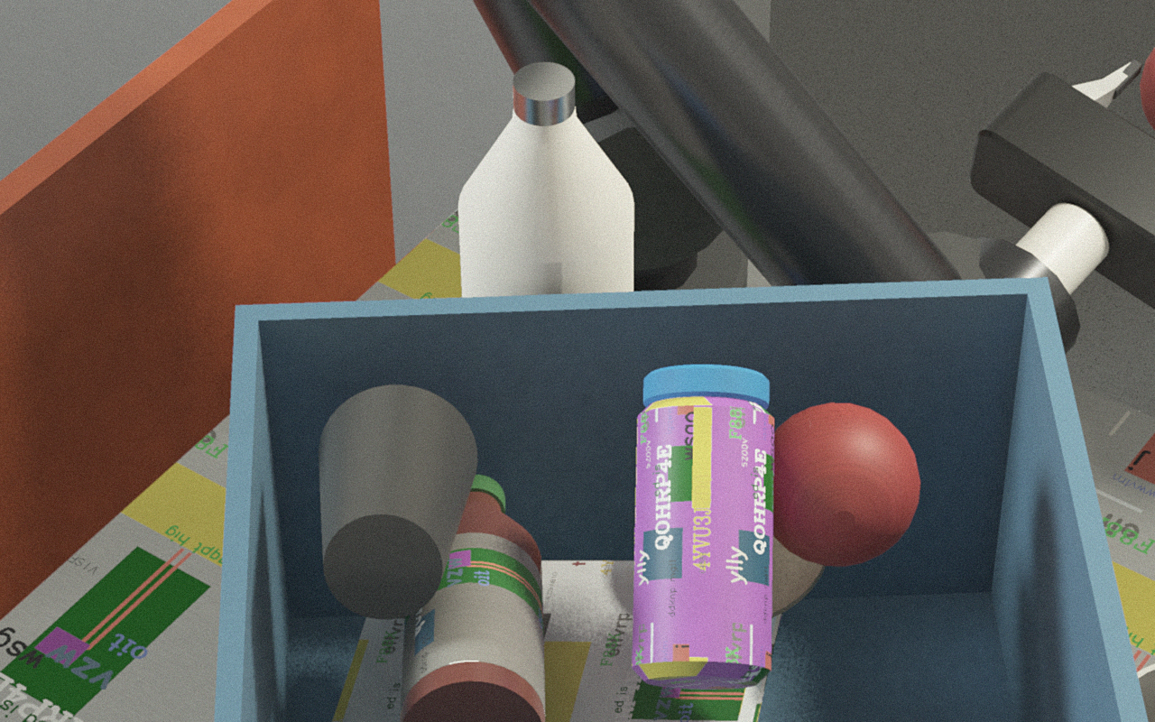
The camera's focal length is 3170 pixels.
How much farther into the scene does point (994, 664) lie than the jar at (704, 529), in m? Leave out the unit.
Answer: 0.23
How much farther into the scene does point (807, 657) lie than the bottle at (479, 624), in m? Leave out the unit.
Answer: 0.22
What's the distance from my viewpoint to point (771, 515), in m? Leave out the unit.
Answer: 1.46
